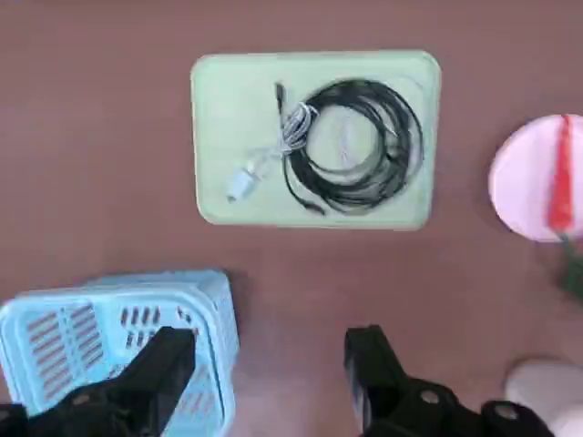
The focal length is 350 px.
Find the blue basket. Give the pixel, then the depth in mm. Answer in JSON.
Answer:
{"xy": [110, 337], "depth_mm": 670}

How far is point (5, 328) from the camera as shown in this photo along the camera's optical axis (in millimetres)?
491

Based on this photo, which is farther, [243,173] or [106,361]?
[106,361]

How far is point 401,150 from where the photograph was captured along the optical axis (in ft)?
1.75

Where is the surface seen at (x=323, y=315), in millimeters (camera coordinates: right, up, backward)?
(52, -165, -621)

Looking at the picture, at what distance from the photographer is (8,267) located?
66.5 centimetres

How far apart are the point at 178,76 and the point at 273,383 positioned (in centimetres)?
56.6

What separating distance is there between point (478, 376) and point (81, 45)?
875 mm

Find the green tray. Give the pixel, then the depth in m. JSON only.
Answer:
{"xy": [219, 127], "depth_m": 0.571}

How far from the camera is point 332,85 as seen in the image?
1.765 feet

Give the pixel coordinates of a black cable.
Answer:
(360, 146)

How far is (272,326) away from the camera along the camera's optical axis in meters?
0.64

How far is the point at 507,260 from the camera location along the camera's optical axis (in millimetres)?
570

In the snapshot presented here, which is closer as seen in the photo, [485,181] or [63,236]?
[485,181]

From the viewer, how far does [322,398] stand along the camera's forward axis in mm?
656

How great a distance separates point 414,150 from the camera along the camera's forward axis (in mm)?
539

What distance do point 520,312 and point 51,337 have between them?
76.7 centimetres

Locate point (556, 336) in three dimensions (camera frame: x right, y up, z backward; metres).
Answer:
(0.440, -0.192, -0.587)

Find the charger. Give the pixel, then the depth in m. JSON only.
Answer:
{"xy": [244, 182], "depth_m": 0.585}

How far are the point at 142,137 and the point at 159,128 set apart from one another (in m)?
0.03

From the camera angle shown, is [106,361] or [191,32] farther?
[106,361]
